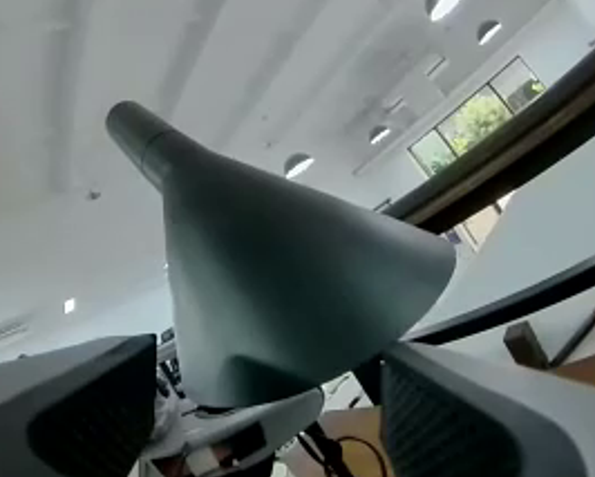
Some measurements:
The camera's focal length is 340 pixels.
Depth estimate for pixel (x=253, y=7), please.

327.3 cm.

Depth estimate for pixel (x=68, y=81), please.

268.7 cm.

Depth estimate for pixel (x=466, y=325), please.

56.1 cm.

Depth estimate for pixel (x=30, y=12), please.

182.2 cm.

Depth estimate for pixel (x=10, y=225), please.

362.9 cm.

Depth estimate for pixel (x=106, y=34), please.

250.5 cm.

